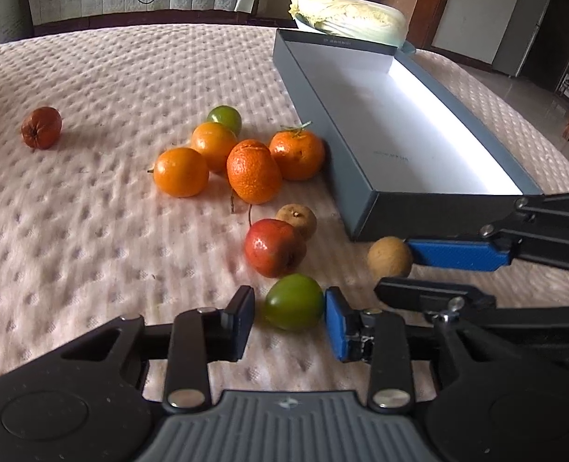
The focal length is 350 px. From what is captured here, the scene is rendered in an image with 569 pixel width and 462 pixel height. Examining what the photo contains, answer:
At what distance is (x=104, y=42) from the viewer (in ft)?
1.212

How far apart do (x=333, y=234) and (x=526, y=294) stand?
0.496 ft

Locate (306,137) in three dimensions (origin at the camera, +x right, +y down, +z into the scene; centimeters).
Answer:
(1.5, -6.2, 22.5)

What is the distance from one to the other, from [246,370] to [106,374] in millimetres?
92

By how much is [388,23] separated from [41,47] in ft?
1.646

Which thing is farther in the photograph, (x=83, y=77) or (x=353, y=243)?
(x=83, y=77)

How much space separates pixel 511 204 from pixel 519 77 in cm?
396.3

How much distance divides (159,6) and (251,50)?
1362 mm

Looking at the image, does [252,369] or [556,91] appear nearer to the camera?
[252,369]

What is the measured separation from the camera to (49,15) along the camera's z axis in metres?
1.161

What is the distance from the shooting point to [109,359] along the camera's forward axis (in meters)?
0.072

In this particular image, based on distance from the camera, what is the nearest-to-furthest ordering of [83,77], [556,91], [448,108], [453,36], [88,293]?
1. [88,293]
2. [83,77]
3. [448,108]
4. [453,36]
5. [556,91]

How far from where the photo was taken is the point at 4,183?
18.7cm

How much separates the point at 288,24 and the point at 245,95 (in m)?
1.946

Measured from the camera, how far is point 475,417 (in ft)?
0.162

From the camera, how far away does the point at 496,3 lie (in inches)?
79.24

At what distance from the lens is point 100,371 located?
63 mm

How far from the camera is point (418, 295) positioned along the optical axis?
0.490 ft

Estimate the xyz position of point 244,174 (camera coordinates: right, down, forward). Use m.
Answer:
(-0.023, -0.032, 0.197)

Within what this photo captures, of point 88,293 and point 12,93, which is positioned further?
point 12,93

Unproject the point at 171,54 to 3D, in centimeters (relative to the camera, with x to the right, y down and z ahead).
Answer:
(-13.7, -21.0, 36.4)

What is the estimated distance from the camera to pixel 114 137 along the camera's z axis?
24.0 cm

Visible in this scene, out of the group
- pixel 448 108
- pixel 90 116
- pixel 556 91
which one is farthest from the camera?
pixel 556 91
